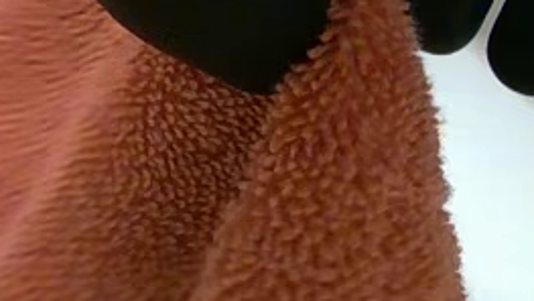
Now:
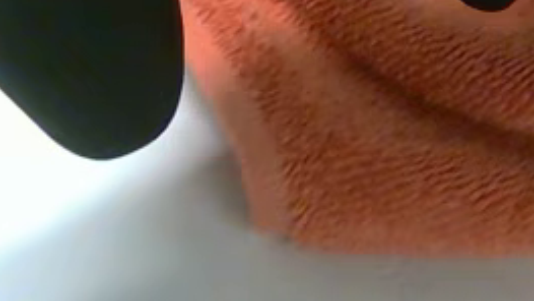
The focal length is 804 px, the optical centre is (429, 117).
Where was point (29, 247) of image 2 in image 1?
out of view
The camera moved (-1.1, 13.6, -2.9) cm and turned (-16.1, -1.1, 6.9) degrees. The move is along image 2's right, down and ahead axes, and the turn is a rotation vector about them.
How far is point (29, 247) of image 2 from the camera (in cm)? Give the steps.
Same point in image 1: out of view, so can't triangulate
Depth ≈ 14.3 cm
